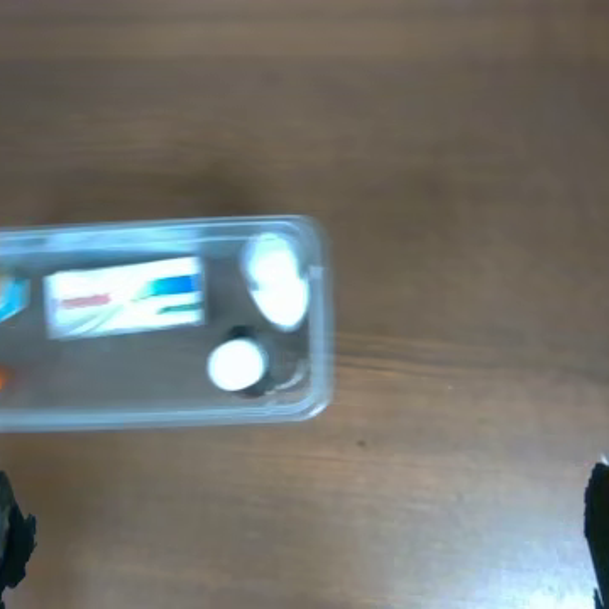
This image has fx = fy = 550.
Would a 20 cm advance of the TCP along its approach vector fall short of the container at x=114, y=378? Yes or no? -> yes
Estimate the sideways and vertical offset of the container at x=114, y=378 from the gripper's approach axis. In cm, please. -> left by 14.3, down by 17.9
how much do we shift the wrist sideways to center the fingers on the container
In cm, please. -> left by 14.3
